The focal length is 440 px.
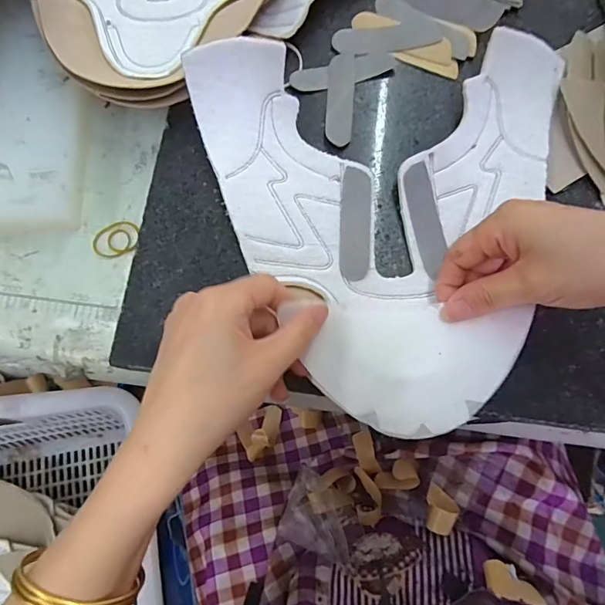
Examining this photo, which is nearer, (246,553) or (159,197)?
(159,197)

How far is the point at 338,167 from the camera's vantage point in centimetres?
31.6

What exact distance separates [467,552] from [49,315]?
0.38 meters

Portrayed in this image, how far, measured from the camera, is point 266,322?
10.35 inches

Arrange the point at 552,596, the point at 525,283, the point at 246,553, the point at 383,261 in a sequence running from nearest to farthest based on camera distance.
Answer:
the point at 525,283 → the point at 383,261 → the point at 552,596 → the point at 246,553

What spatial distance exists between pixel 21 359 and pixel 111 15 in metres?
0.27

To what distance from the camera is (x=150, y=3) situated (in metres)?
0.34

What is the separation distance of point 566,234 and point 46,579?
0.30 meters

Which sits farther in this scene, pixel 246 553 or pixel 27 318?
pixel 246 553

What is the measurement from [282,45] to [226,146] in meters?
0.08

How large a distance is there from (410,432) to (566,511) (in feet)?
0.73

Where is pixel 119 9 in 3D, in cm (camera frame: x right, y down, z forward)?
(-14.0, -22.4, 33.9)

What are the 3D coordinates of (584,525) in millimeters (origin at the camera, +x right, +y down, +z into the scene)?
(236, 186, 370)

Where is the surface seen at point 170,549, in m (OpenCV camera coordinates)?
(-0.155, 0.292, 0.523)

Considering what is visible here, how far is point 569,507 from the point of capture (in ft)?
1.21

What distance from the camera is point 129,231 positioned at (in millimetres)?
333

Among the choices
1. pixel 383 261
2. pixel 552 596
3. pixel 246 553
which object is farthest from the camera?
pixel 246 553

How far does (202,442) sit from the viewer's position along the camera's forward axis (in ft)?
0.67

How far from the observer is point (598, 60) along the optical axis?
0.32 metres

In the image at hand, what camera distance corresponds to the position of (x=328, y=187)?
314 mm

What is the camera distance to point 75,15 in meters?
0.33

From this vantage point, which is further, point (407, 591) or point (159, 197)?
point (407, 591)

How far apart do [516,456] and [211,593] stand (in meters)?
0.30
